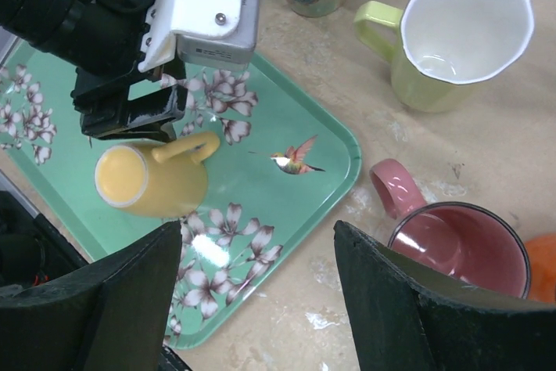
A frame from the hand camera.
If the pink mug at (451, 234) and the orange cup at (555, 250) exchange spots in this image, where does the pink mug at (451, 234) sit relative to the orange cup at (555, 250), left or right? Right
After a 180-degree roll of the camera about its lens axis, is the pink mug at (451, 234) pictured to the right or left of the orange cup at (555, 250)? Right
